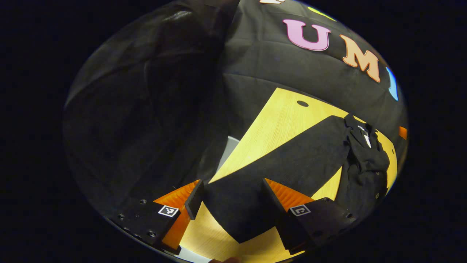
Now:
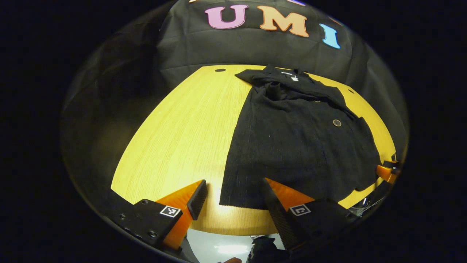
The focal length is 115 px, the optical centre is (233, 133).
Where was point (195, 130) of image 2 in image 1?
hidden
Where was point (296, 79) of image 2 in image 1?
[367, 138]
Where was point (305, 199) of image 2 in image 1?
on the gripper
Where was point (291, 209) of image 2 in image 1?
on the gripper
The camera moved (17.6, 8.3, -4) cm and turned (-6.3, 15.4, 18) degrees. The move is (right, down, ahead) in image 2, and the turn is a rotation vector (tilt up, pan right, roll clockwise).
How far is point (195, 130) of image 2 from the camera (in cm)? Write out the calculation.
In image 1: hidden, so can't triangulate
Estimated depth ≈ 20.3 cm
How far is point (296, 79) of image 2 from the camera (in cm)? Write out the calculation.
In image 1: (367, 138)
Lens distortion: too large to triangulate
Estimated depth ≈ 36.0 cm
